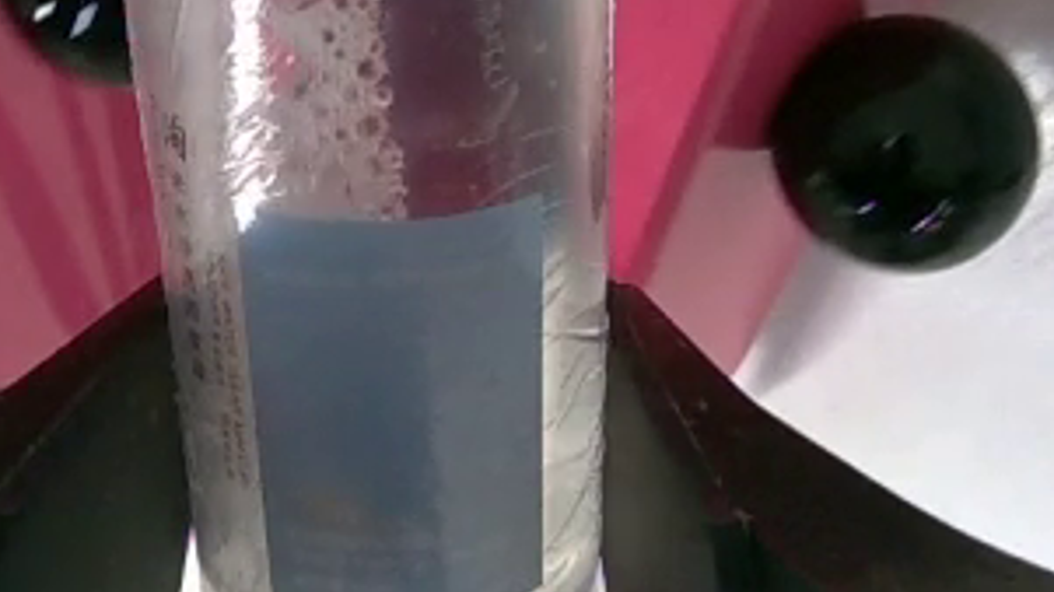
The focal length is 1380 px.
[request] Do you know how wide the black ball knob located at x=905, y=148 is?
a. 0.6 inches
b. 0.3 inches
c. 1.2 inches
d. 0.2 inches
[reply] c.
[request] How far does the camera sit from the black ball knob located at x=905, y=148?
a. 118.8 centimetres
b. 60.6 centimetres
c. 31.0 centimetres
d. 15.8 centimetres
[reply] d.
